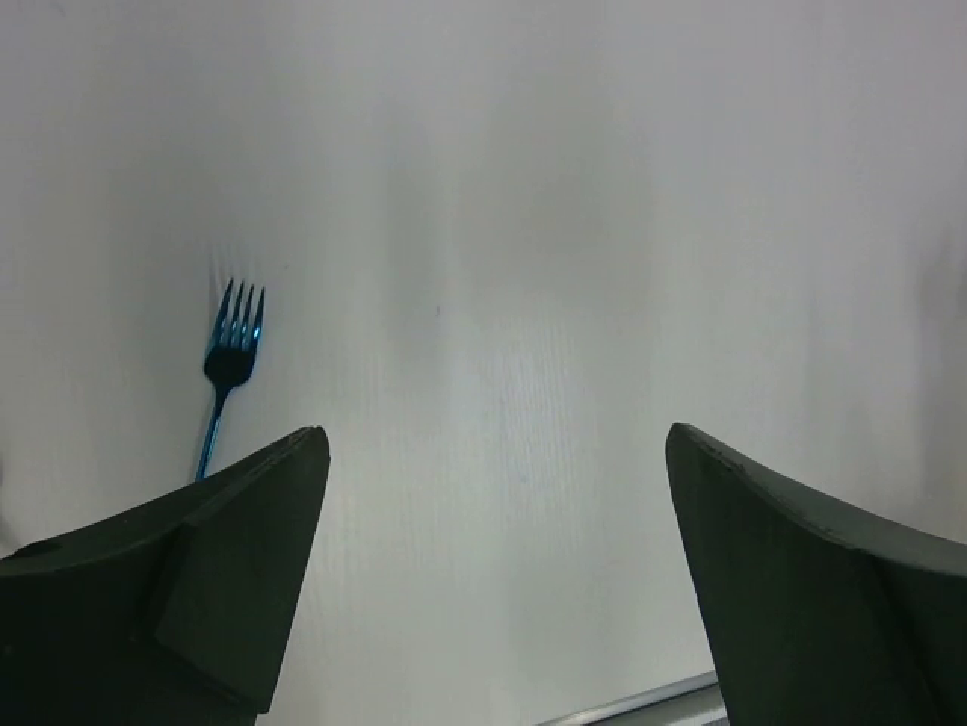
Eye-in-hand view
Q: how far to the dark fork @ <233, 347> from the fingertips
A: Distance is 8.2 inches.
